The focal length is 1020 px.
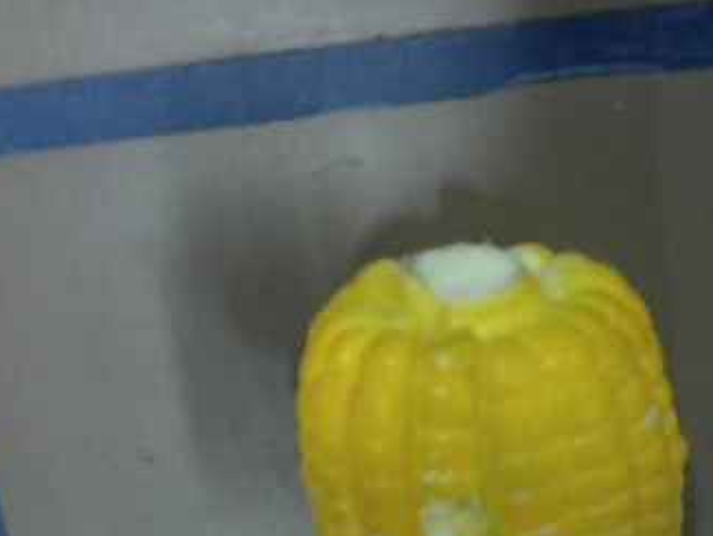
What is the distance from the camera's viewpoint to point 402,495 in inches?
4.65

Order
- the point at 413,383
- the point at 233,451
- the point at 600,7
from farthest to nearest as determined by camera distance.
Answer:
the point at 233,451, the point at 600,7, the point at 413,383

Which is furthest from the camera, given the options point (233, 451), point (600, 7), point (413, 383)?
point (233, 451)

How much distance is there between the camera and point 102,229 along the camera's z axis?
159 millimetres

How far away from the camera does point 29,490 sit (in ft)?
0.575

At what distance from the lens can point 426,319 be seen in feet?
0.400

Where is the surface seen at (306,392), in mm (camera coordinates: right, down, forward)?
(-6, 16, 131)

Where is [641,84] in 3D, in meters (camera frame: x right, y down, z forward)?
(0.041, -0.027, 0.144)

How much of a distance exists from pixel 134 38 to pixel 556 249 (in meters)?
0.069

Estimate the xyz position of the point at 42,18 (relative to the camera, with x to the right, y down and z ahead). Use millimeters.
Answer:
(-44, -35, 149)

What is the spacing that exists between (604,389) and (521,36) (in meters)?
0.054

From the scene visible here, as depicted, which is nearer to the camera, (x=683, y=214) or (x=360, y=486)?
(x=360, y=486)

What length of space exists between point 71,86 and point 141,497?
0.068 m

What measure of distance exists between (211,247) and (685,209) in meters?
0.072

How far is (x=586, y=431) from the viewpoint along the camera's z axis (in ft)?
0.385

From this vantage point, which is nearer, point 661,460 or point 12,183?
point 661,460

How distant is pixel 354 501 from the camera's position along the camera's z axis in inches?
4.85

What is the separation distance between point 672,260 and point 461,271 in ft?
0.144

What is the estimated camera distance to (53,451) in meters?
0.172

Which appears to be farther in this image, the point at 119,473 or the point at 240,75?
the point at 119,473

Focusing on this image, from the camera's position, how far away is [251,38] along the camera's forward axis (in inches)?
5.80

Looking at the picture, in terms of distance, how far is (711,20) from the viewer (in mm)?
140
